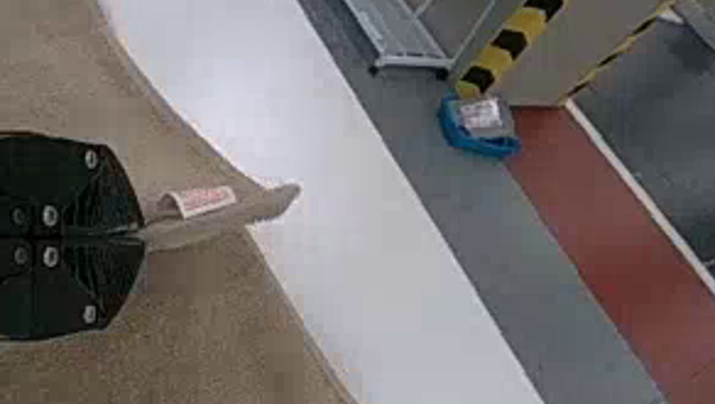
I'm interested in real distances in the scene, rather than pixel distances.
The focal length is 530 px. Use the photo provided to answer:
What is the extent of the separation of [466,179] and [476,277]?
1.438ft

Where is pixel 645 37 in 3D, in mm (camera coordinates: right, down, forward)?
(2349, -1338, 4587)

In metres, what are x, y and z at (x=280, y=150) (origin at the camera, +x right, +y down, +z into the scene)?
(-0.058, -0.038, 0.396)

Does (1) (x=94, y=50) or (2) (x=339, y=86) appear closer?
(1) (x=94, y=50)

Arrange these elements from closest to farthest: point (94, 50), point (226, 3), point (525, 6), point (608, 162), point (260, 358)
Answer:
point (260, 358), point (94, 50), point (226, 3), point (525, 6), point (608, 162)

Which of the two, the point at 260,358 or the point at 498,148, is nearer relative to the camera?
the point at 260,358

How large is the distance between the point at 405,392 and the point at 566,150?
8.089 feet

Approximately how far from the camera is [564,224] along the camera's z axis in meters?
2.156

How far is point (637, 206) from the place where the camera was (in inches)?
101.45

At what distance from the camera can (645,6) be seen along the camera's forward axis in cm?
236.3

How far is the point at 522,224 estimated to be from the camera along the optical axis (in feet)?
6.573

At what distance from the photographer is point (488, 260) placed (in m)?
1.775

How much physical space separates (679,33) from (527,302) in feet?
15.477

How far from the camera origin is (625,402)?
66.39 inches

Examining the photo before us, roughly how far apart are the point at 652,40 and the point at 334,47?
3.635 m

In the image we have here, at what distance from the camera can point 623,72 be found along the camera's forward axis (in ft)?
12.230

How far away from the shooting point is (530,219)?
205.2 centimetres
